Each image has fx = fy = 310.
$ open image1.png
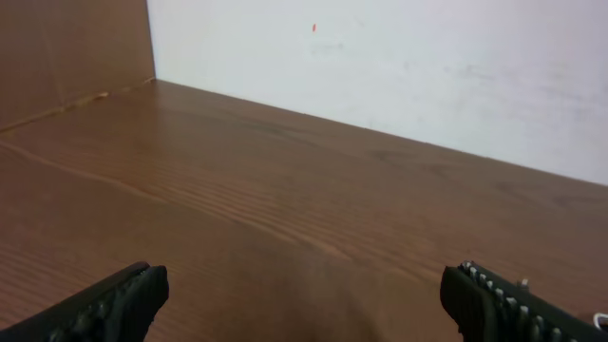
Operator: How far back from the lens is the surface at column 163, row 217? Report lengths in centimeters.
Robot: 33.8cm
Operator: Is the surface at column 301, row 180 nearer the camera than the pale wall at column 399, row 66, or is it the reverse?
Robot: the surface at column 301, row 180
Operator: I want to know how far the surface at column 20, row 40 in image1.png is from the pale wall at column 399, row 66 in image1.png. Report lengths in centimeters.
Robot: 59.0cm
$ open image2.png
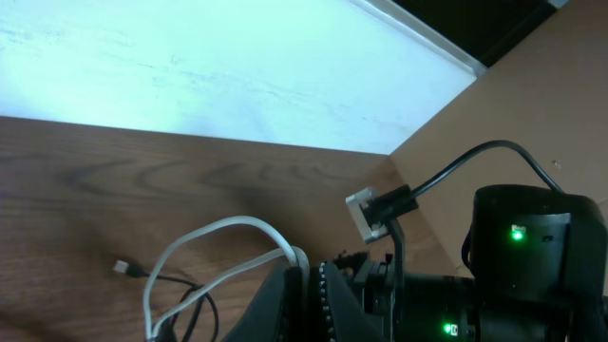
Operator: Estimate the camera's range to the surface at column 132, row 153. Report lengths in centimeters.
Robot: 51.2cm
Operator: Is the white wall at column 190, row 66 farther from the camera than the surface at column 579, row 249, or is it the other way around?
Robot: the white wall at column 190, row 66
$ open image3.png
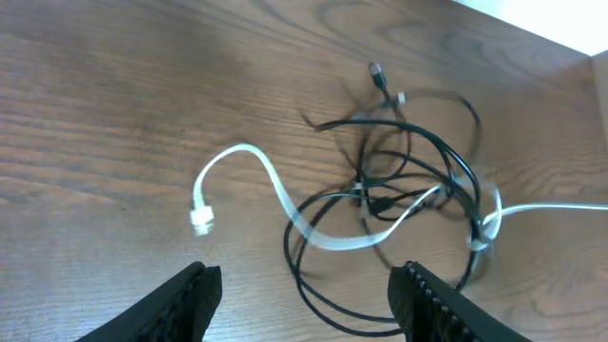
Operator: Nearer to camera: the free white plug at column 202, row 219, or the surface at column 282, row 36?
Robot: the free white plug at column 202, row 219
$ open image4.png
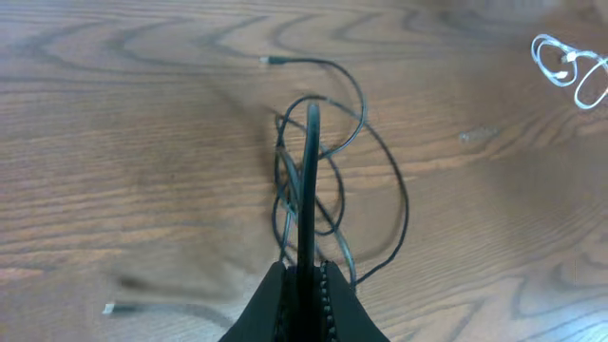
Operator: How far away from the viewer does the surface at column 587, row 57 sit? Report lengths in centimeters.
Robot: 64.8cm
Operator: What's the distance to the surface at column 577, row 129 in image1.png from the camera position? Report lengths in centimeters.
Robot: 51.7cm
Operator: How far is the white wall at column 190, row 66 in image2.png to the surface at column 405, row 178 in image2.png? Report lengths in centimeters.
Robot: 76.9cm
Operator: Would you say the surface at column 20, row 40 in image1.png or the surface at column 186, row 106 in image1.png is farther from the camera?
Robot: the surface at column 186, row 106 in image1.png
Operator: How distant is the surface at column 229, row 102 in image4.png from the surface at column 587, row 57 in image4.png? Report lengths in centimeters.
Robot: 75.4cm
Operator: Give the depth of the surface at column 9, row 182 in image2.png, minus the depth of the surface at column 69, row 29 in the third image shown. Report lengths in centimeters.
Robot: 10.9cm
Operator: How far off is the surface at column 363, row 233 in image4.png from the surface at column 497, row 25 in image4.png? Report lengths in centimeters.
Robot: 51.6cm
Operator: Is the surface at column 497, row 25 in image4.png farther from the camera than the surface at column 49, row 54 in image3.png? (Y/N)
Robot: Y
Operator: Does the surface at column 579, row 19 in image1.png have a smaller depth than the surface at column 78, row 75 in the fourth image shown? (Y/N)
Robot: N
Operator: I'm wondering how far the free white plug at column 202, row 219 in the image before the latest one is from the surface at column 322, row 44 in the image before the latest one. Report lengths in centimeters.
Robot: 26.7cm
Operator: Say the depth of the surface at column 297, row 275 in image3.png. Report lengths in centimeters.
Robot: 34.3cm
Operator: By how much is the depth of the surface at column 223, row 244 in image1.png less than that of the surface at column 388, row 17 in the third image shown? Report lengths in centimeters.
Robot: 15.1cm
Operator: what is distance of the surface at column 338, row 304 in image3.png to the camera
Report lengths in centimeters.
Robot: 36.0cm
